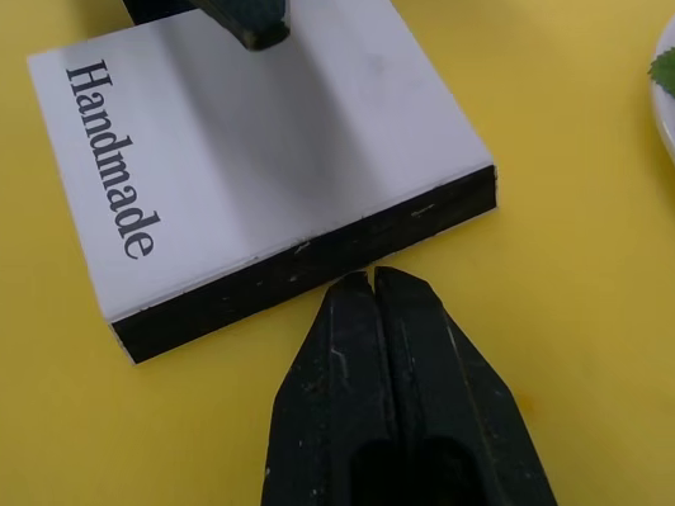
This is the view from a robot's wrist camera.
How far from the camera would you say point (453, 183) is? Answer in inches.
Around 3.9 inches.
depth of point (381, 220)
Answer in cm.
9.7 centimeters, roughly.
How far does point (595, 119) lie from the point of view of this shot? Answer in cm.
I'd say 12.3 centimeters.
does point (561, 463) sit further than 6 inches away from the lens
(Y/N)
N
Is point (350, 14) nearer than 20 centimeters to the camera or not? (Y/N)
Y
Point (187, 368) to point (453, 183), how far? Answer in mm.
roughly 62 millimeters
